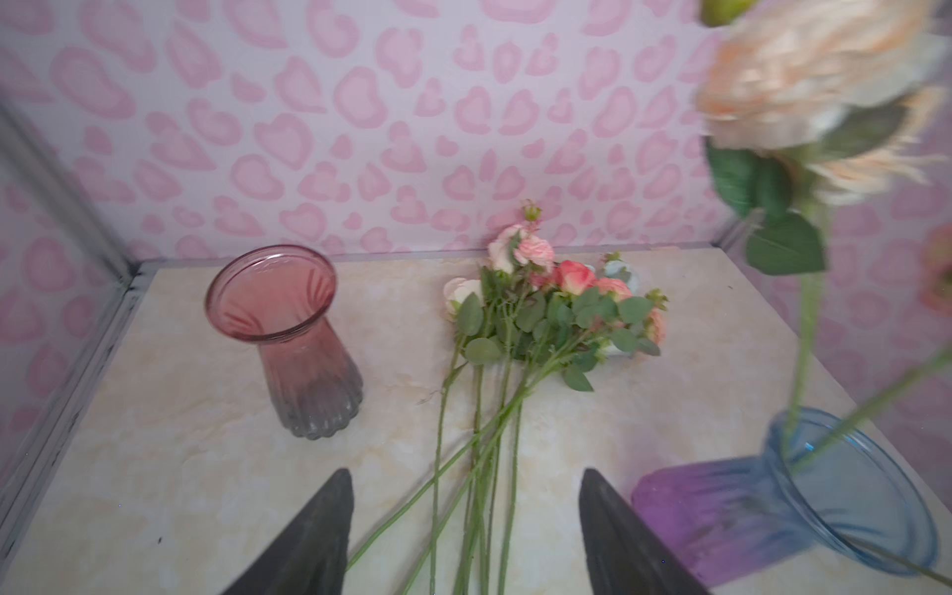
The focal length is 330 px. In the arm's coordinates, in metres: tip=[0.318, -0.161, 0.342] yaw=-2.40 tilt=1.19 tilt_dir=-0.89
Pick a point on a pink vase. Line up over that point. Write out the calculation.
Pink vase: at (322, 385)
Spot straight below the gripper: (416, 577)
Offset right in the image ≈ -0.113 m
Offset up in the image ≈ 0.144 m
Image right, in the arm's axes = (cos(yaw), sin(yaw)) = (cos(-2.40), sin(-2.40)) = (-0.737, -0.675)
Image up, in the arm's axes = (-sin(yaw), cos(yaw)) = (0.675, -0.737)
Move = offset right · image right + offset up · image up = -0.113 · (-0.737, -0.675) + 0.144 · (0.675, -0.737) = (0.180, -0.030) m
Target = tip + move = (0.318, -0.161) + (0.180, -0.030) = (0.498, -0.191) m
Distance to move = √(0.180² + (-0.030)²) = 0.182 m
Already lined up (within 0.02 m)? 0.182 ≥ 0.02, so no
